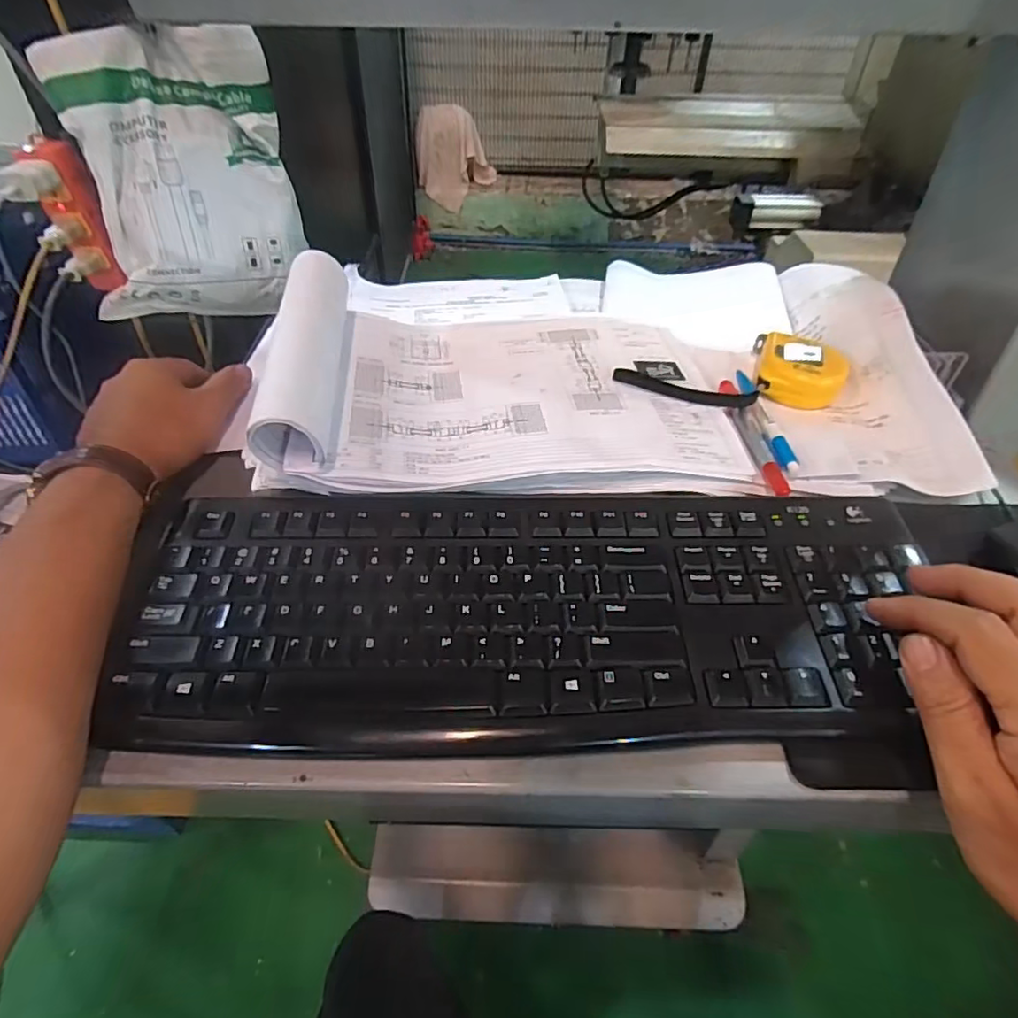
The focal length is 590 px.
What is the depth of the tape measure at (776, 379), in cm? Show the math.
Opposite edges: (614, 370), (849, 375)
Physical size ≈ 17.9 cm
Size in pixels = sqrt((849 - 614)^2 + (375 - 370)^2) = 235 px
Distance from the camera = focal length * physical size / size in pixels = 590 * 17.9 / 235 = 44.9 cm
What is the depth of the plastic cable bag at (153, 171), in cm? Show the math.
Opposite edges: (137, 26), (202, 315)
Physical size ≈ 29.6 cm
Size in pixels = sqrt((202 - 137)^2 + (315 - 26)^2) = 296 px
Distance from the camera = focal length * physical size / size in pixels = 590 * 29.6 / 296 = 59.0 cm
